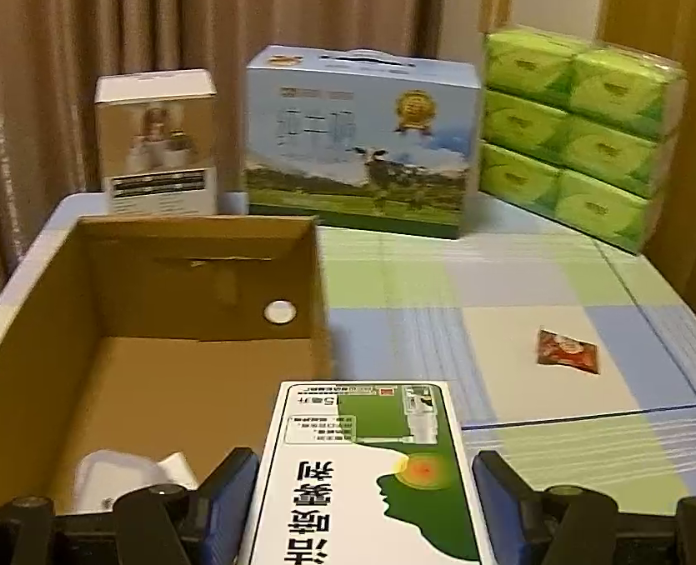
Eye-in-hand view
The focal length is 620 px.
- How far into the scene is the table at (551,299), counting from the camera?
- 68.0 centimetres
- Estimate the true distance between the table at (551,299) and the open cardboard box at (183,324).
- 40.0 centimetres
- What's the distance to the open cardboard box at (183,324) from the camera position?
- 56.7 centimetres
